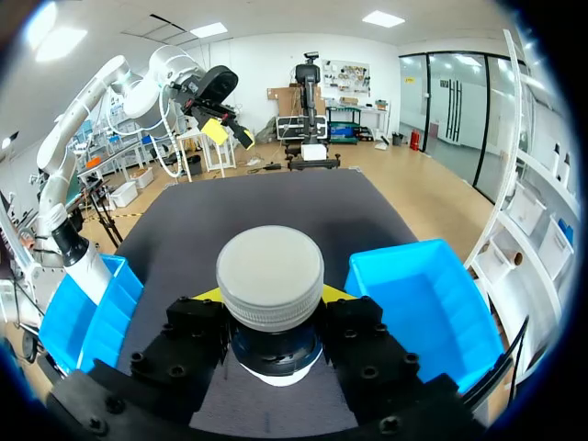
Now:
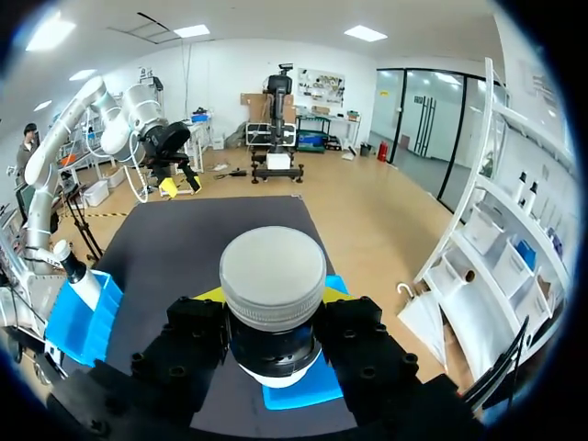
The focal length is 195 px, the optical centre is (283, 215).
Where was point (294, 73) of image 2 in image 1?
[319, 64]
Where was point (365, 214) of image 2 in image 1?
[406, 202]
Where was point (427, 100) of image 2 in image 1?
[453, 83]
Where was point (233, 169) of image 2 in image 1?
[267, 163]
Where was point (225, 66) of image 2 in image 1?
[247, 63]
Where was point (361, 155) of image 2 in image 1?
[394, 145]
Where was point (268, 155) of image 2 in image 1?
[303, 147]
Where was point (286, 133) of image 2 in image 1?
[318, 125]
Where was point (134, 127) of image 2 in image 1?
[166, 81]
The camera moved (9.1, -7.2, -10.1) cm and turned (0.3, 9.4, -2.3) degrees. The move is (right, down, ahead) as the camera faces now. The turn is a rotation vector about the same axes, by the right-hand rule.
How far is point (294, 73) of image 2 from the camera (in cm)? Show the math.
In image 1: (319, 64)
Lens distortion: too large to triangulate
Depth by eye ≈ 331.5 cm
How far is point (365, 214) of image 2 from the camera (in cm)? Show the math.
In image 1: (406, 202)
Lens distortion: too large to triangulate
Depth by eye ≈ 209.8 cm
